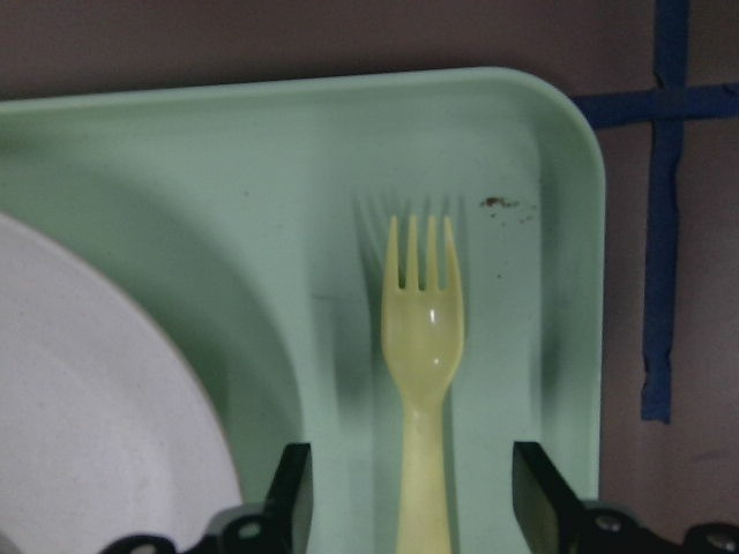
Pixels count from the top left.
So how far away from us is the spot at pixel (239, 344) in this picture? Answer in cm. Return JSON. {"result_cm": 16.7}
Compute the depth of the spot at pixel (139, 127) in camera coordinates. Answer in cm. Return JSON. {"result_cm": 15.4}
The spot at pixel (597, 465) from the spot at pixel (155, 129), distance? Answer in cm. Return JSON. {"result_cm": 16.8}
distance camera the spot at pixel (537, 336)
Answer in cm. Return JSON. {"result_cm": 17.1}
